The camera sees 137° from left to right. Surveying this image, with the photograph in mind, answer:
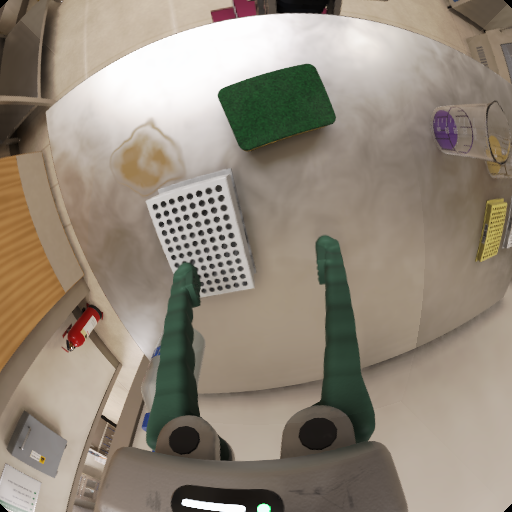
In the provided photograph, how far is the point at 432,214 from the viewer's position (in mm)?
232

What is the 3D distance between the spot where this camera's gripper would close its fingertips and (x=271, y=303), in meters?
0.129

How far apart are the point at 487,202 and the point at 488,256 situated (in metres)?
0.118

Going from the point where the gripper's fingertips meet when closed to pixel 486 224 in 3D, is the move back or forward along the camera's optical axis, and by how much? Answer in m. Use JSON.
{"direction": "forward", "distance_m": 0.055}

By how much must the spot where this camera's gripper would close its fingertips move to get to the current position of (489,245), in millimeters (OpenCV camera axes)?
(458, -26, 67)

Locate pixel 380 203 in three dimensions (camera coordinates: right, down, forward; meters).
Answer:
(0.152, -0.064, 0.227)

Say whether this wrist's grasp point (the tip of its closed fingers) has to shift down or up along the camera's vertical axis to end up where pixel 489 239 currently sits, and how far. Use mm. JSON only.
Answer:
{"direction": "up", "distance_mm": 37}

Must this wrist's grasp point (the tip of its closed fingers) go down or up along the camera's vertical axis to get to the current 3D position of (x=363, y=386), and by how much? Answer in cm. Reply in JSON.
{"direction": "down", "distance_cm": 3.2}

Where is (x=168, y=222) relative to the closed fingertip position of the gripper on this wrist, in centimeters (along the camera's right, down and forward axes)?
(-8.4, -3.7, 2.0)

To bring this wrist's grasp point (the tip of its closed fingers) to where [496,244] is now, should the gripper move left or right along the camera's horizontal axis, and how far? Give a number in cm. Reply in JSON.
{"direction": "right", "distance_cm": 50.1}

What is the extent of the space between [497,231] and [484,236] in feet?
0.166

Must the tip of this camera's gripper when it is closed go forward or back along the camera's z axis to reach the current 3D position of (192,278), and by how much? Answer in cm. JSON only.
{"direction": "back", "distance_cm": 2.7}

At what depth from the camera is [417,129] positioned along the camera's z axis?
18.2 cm

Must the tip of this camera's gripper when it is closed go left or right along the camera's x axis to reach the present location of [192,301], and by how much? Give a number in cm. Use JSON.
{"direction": "left", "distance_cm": 4.4}

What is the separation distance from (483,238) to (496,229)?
0.150 feet

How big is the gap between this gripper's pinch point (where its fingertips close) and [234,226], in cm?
4.2

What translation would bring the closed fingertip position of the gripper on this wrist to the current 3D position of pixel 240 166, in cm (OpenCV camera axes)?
(-1.6, -9.7, 3.5)

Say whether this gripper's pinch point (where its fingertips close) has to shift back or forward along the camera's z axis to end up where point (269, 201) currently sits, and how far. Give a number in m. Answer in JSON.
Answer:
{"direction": "forward", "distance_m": 0.052}

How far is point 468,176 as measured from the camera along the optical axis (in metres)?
0.202

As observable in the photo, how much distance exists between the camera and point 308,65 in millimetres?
135
